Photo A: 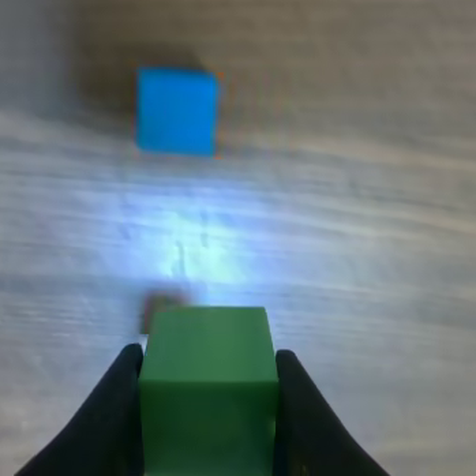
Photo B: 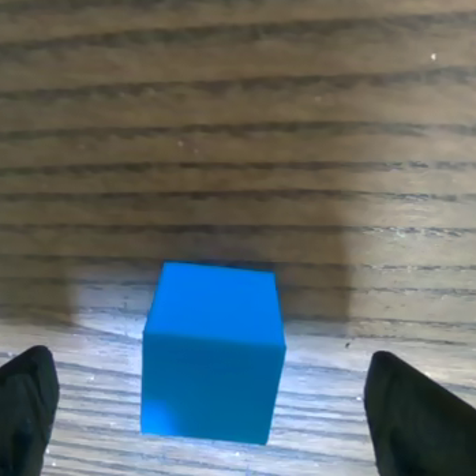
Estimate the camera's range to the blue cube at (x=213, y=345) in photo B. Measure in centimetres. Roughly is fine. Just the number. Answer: 8
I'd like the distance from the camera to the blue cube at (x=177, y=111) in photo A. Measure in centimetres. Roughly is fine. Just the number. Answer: 15
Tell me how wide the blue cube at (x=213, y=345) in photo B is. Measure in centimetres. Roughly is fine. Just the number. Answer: 3
